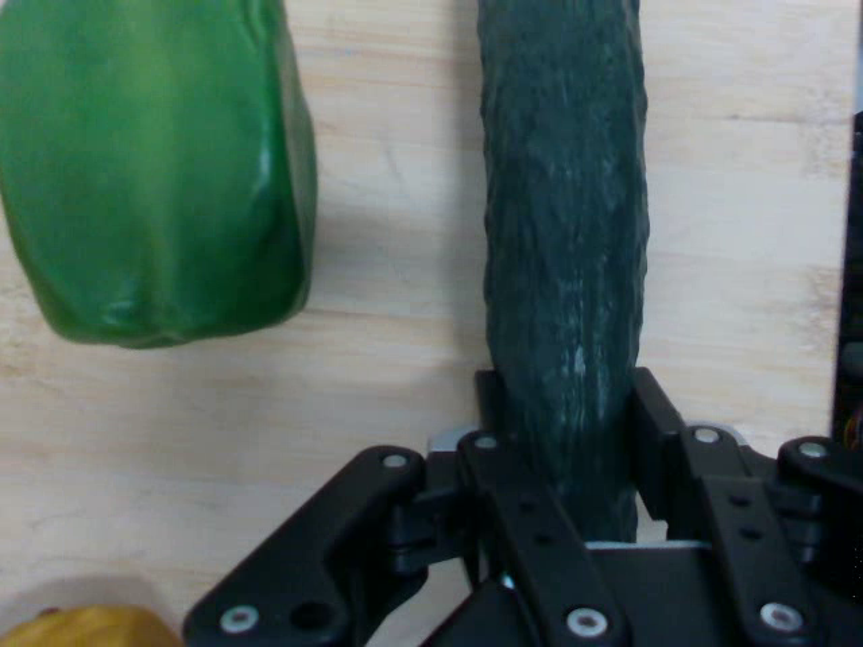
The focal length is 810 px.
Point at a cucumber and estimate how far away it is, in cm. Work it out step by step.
Location: (564, 241)
Endpoints: (486, 272), (647, 268)
Apparent size = sqrt((647 - 486)^2 + (272 - 268)^2) = 161 px
Real size: about 3.6 cm
Distance from the camera = focal length * real size / apparent size = 810 * 3.6 / 161 = 18.1 cm
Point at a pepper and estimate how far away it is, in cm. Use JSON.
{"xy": [149, 175], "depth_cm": 15.9}
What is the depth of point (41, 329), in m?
0.212
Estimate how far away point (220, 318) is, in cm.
16.4
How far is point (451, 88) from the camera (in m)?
0.217
